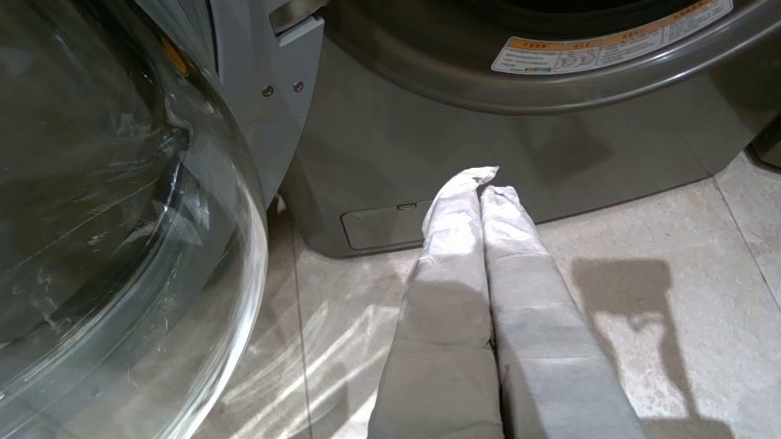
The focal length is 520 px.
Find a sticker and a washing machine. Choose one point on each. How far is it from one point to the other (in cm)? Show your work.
Sticker: pixel (530, 57), depth ≈ 48.3 cm
Washing machine: pixel (591, 67), depth ≈ 51.9 cm
Difference in the image plane ≈ 6.7 cm
Depth difference = 51.9 - 48.3 = 3.6 cm
Distance = √(difference in the image plane² + depth difference²) = √(6.7² + 3.6²) = 7.6 cm
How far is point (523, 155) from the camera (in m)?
0.586
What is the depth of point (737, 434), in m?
0.649
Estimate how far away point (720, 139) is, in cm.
67.4
